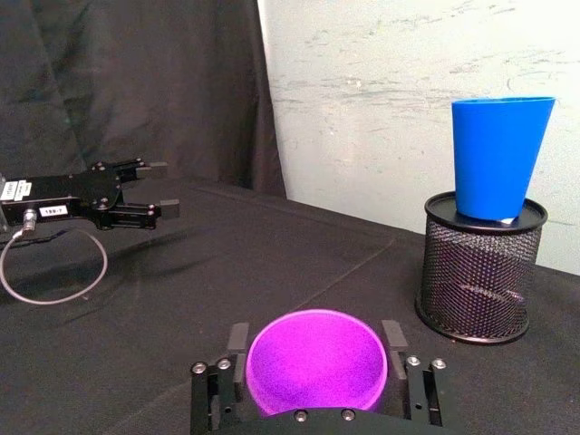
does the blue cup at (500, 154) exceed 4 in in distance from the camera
Yes

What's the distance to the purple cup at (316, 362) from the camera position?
6.6 in

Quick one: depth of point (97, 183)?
13.9 in

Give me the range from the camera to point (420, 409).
4.8 in

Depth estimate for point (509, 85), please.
22.5 in

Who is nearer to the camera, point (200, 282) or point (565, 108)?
Point (200, 282)

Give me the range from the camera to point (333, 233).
19.3 in

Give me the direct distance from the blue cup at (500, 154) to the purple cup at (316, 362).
7.1 in

